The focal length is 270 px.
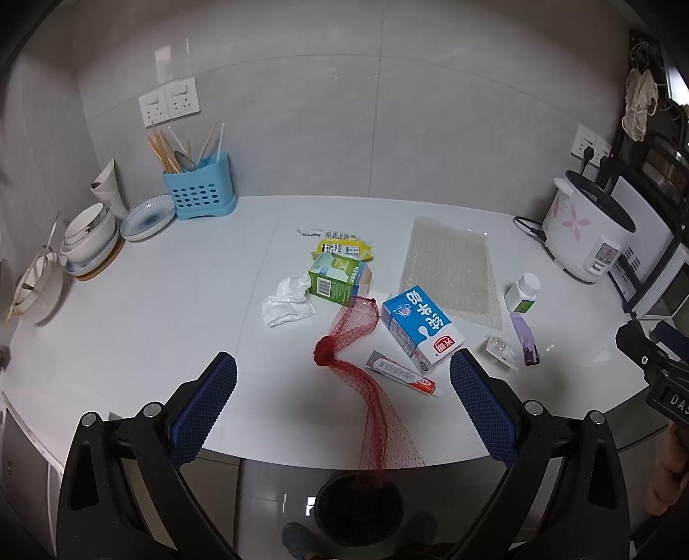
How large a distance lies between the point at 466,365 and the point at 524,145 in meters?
0.627

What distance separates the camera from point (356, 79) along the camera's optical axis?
1.300 feet

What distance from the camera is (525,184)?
1.723 ft

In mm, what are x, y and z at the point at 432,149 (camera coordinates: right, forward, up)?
(196, 500, 291)

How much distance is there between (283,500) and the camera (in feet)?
2.558

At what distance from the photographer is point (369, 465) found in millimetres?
253

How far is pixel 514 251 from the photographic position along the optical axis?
50.5 cm

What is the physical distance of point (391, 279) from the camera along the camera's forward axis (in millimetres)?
439

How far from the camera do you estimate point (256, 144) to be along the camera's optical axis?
1.653 feet

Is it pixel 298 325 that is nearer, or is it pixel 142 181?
pixel 298 325

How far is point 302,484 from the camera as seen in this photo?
83.5cm

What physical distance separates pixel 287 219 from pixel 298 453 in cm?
44.3

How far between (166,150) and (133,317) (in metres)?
0.389

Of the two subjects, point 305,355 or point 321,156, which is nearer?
point 305,355

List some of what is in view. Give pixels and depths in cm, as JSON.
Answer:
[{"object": "counter", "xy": [150, 301], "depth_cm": 39.4}, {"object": "milk carton", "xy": [422, 328], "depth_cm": 33.2}]

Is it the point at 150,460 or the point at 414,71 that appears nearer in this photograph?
the point at 150,460

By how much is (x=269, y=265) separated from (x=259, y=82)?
37.3 cm

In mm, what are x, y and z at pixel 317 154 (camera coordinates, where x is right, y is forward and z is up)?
(-53, 525, 281)
